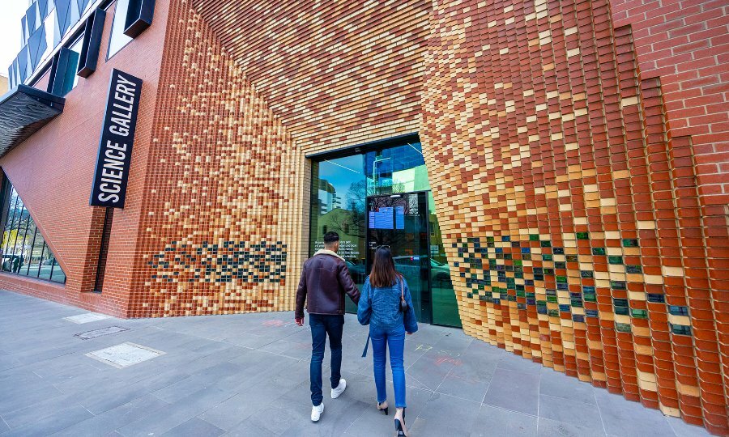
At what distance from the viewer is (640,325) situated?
3031 mm

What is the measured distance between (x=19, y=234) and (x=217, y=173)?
13.3 meters

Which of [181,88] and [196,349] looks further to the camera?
[181,88]

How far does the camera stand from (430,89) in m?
5.55

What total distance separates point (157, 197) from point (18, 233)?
12483 mm

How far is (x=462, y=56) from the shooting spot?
4953 mm

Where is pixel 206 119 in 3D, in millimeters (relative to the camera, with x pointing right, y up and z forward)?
(-4382, 2746, 7688)

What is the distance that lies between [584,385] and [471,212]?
8.86 ft

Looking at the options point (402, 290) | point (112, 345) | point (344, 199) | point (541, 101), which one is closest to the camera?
point (402, 290)

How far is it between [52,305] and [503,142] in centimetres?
1308

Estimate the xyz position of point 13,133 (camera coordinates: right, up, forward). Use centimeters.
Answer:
(-1588, 383, 1256)

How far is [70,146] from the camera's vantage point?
10016mm

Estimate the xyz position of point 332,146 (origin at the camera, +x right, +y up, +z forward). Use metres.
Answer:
(-0.82, 1.86, 7.12)

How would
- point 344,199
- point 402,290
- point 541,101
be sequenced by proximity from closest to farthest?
point 402,290 → point 541,101 → point 344,199

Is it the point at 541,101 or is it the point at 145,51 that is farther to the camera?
the point at 145,51

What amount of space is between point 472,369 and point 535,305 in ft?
4.27

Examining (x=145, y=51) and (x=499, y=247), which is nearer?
(x=499, y=247)

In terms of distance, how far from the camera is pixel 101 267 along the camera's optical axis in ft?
27.5

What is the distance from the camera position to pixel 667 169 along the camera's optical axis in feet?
9.34

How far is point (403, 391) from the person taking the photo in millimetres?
2529

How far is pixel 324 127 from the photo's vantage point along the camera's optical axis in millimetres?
7090

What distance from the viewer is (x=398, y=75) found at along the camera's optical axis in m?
5.95

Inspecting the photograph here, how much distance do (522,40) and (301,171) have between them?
547 cm
